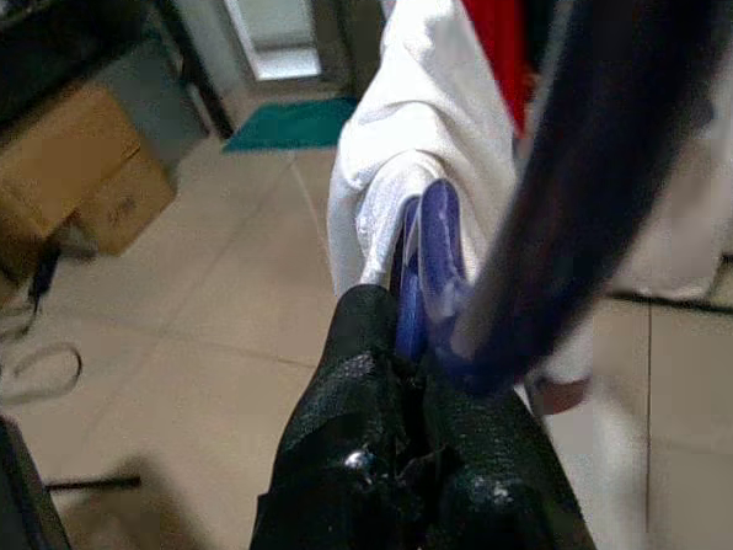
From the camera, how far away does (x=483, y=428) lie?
2.70 inches

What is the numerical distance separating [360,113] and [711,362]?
0.930m

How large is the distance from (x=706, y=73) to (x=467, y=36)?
190 mm

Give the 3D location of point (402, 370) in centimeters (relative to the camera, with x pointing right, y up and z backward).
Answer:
(0.5, -1.4, -7.4)

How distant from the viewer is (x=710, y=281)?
89.1 cm

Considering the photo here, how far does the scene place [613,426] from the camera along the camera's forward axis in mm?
835

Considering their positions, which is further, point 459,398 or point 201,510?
point 201,510

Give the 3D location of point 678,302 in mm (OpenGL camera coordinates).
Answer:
(587, -51, -943)

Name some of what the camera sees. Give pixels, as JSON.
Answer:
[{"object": "cardboard box", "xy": [67, 165]}, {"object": "purple hanger", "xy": [423, 271]}]

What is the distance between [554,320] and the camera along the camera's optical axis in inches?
3.09

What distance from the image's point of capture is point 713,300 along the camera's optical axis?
36.72 inches

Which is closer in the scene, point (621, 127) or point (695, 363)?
point (621, 127)

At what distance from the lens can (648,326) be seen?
927mm

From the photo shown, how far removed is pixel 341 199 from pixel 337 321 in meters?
0.082

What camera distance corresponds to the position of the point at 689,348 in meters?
0.885

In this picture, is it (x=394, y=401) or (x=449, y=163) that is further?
(x=449, y=163)

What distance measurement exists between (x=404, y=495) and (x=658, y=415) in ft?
3.055

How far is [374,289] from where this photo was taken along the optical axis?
88 millimetres
